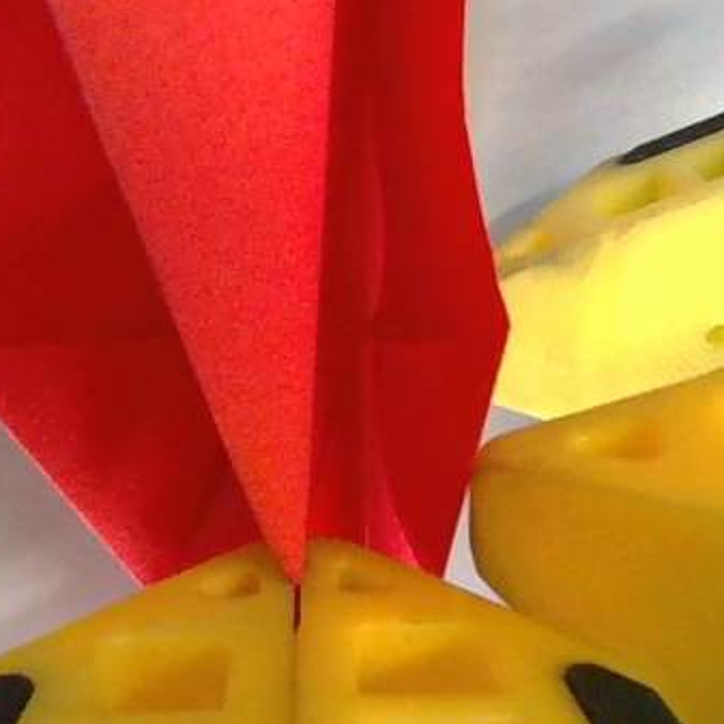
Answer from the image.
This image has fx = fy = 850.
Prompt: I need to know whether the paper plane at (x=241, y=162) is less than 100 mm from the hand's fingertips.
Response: Yes

